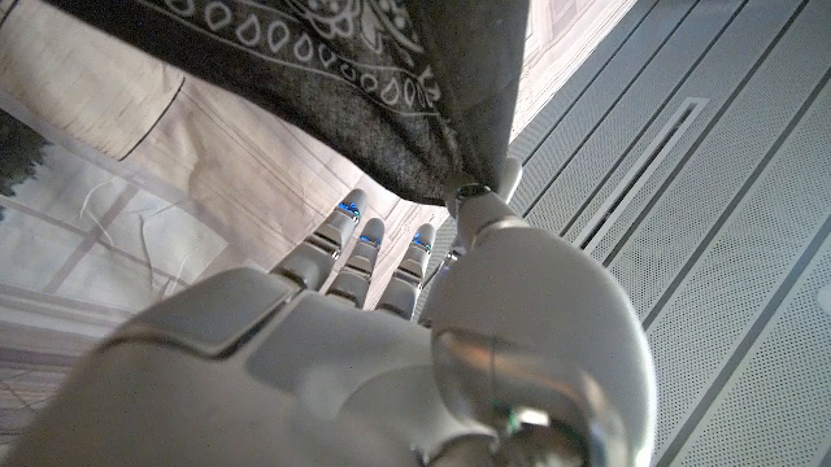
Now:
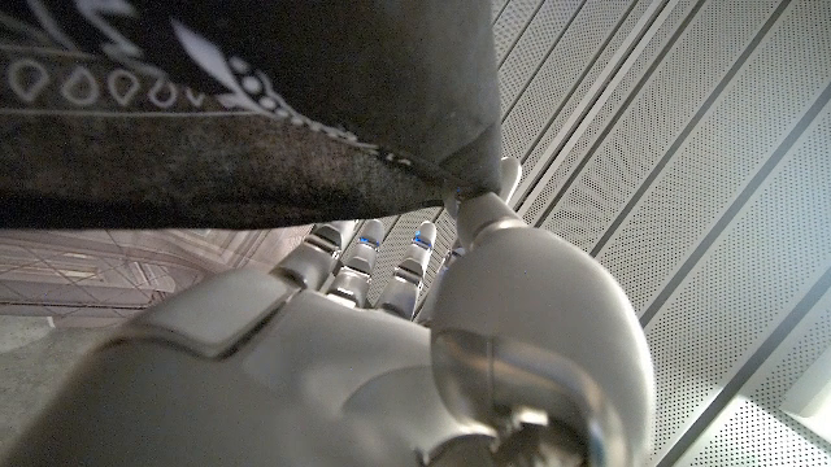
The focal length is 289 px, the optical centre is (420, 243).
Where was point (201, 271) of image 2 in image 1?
hidden
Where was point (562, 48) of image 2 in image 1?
[564, 181]
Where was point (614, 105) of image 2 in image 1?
[614, 239]
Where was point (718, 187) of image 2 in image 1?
[720, 333]
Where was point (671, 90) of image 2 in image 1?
[665, 234]
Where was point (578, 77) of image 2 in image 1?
[579, 208]
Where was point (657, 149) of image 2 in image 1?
[658, 287]
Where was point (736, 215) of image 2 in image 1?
[742, 365]
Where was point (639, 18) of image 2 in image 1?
[629, 169]
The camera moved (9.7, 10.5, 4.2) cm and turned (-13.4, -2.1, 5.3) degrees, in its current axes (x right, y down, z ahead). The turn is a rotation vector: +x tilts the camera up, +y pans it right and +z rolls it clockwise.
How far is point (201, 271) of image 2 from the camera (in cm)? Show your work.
In image 1: hidden, so can't triangulate
Estimated depth ≈ 54.2 cm
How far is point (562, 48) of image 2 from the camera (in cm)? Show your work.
In image 1: (564, 181)
Lens distortion: small, but non-square pixels can throw off triangulation
Estimated depth ≈ 117.9 cm
